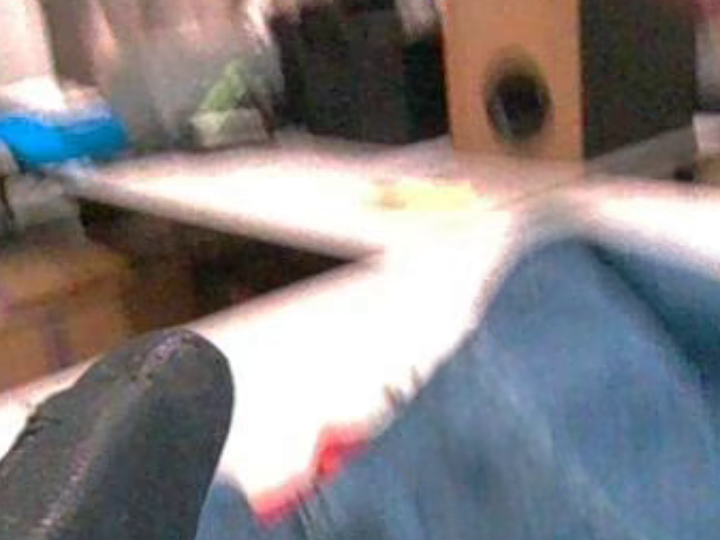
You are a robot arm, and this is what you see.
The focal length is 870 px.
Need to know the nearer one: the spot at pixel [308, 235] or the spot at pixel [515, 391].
The spot at pixel [515, 391]
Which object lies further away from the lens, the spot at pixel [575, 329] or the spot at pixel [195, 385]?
The spot at pixel [575, 329]
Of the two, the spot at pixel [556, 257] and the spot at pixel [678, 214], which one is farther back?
The spot at pixel [678, 214]
